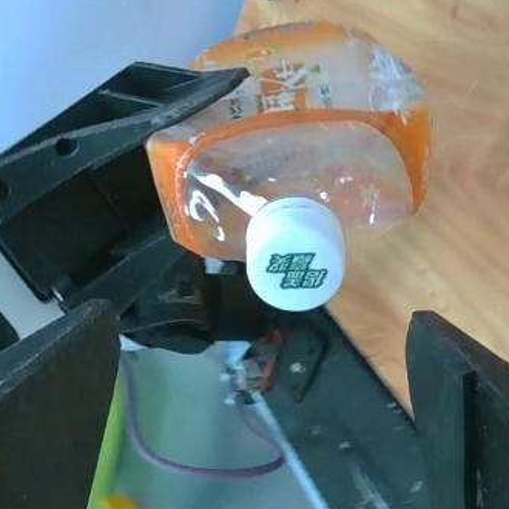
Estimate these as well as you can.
required jaw opening for the white cap at (295,244) (inches):
1.2
